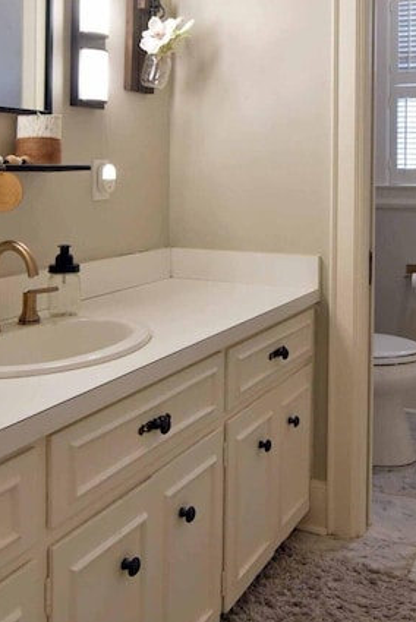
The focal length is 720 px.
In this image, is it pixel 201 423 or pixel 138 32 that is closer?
pixel 201 423

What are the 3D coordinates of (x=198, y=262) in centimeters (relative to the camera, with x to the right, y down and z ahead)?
(-3, -17, 254)

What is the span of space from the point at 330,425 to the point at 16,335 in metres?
1.12

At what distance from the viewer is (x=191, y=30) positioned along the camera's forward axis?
2.41m

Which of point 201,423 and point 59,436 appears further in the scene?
point 201,423

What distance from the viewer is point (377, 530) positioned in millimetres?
2522

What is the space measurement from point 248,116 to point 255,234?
402 millimetres

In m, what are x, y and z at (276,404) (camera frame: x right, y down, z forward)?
(0.20, 0.26, 2.14)

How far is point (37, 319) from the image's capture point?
6.01 feet

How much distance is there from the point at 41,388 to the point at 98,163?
3.21ft

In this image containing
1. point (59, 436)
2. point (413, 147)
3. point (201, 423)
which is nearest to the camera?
point (59, 436)

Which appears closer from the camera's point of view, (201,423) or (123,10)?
(201,423)

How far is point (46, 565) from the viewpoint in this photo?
1332 millimetres

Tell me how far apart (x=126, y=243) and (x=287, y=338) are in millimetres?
617

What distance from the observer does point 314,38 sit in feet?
7.22

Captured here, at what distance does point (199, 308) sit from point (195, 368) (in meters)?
0.37

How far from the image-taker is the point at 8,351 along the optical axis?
173 centimetres

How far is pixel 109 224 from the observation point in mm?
2289

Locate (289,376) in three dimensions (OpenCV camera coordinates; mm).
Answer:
(247, 187, 2223)

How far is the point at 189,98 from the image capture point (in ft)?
8.09

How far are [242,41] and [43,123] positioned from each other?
0.82 meters

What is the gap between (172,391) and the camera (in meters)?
1.61

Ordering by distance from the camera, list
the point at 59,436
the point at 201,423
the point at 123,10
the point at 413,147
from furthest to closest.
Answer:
the point at 413,147 → the point at 123,10 → the point at 201,423 → the point at 59,436
